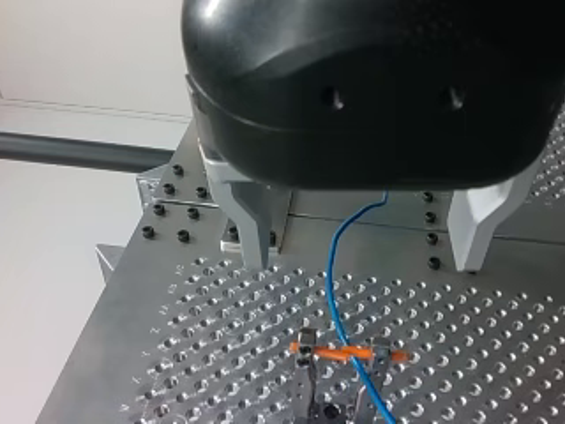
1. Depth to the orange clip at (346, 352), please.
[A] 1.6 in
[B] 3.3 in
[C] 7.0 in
C
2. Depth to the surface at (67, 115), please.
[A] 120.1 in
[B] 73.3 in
B
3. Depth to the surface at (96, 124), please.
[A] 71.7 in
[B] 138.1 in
A
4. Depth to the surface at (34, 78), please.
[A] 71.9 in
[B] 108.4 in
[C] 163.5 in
A
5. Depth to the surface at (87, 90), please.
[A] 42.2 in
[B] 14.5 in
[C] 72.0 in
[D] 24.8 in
C
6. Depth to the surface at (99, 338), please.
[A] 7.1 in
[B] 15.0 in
B
